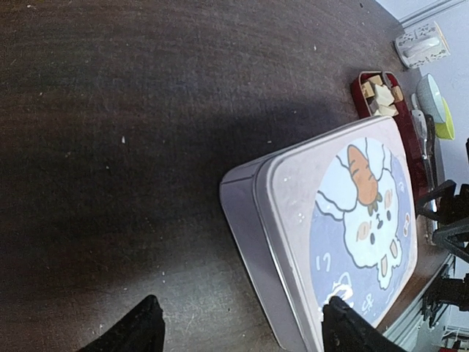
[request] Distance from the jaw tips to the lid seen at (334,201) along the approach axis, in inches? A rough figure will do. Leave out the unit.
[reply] 3
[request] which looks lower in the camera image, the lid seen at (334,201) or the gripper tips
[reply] the gripper tips
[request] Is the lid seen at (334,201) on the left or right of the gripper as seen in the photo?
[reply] right
